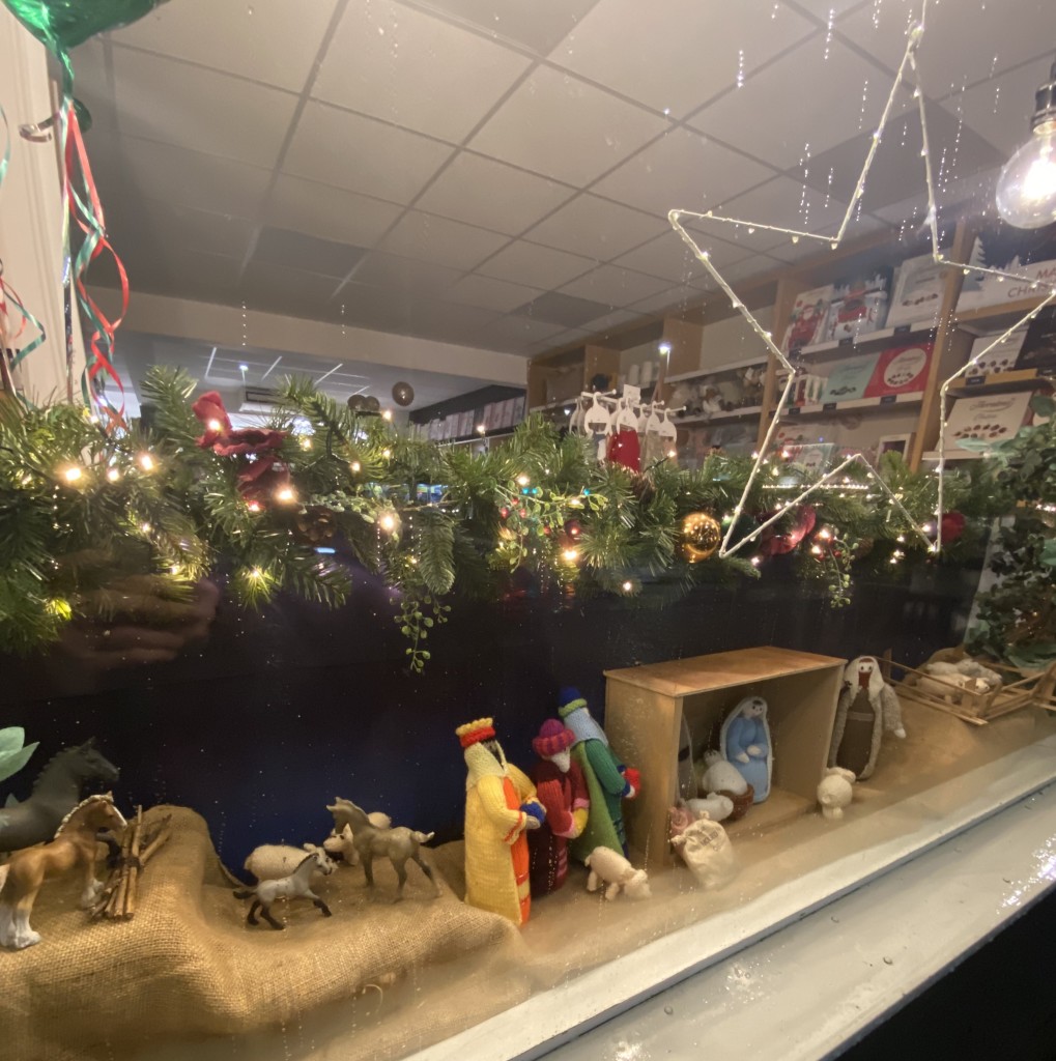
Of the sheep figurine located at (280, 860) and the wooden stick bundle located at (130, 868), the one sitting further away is the sheep figurine.
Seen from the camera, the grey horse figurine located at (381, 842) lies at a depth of 0.769 meters.
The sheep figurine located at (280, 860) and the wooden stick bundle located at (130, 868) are 0.161 meters apart.
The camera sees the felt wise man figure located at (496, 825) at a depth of 0.797 meters.
